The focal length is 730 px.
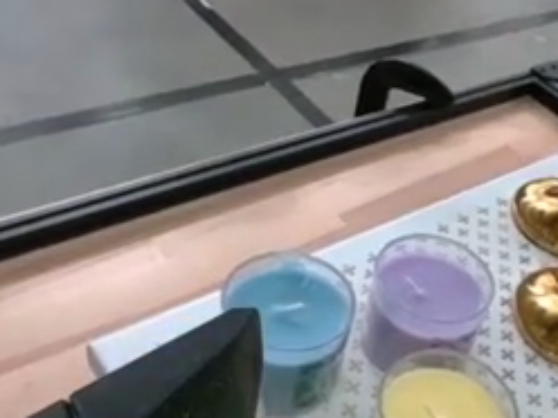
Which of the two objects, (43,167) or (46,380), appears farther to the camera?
(43,167)

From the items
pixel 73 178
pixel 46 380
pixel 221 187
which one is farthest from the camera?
pixel 73 178

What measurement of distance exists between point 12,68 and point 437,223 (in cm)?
217.5

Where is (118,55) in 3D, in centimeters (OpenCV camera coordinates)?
(-49.6, -49.1, 247.2)

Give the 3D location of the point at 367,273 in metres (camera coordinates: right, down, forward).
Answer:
(0.044, 0.031, 0.357)

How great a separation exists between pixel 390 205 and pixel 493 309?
0.302 metres

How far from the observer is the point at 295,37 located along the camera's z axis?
8.867ft

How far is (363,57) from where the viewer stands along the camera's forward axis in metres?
2.644

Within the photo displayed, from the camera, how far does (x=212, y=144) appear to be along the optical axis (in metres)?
2.137

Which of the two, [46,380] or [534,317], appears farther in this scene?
[46,380]

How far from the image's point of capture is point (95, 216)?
1.914 ft

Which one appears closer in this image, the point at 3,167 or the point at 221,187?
the point at 221,187

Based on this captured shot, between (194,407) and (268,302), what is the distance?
0.657ft

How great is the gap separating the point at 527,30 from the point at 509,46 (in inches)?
8.19

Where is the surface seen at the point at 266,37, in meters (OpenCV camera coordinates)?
(-0.032, -0.615, 2.676)

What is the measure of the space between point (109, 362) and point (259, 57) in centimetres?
231.8

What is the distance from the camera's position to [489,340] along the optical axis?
12.96 inches

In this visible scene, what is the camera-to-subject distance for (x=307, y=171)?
669 mm

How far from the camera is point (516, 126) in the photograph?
0.763 metres

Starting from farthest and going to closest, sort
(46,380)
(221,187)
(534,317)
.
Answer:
1. (221,187)
2. (46,380)
3. (534,317)

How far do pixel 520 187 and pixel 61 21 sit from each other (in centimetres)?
241.8

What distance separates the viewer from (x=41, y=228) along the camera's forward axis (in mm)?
563

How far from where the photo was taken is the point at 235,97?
234.4cm
